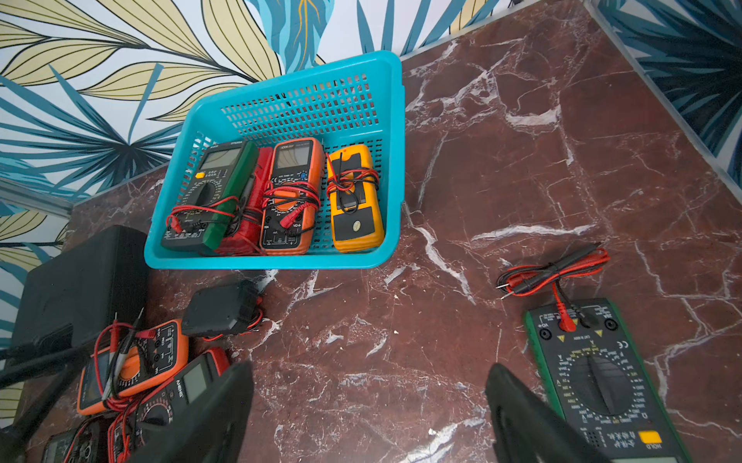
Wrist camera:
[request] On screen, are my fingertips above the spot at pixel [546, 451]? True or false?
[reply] true
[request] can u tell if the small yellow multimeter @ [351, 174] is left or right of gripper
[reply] left
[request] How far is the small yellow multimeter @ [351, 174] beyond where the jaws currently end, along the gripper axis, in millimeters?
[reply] 295
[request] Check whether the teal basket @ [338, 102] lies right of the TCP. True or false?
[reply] false
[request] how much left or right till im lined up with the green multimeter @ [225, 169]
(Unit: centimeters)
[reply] left: 20.4
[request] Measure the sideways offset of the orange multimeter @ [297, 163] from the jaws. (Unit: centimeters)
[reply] left: 10.6
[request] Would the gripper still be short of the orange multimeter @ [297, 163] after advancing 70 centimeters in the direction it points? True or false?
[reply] false
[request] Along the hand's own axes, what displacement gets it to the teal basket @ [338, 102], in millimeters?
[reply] left: 43, up: 71, forward: 367
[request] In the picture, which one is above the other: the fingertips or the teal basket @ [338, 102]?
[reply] the teal basket @ [338, 102]
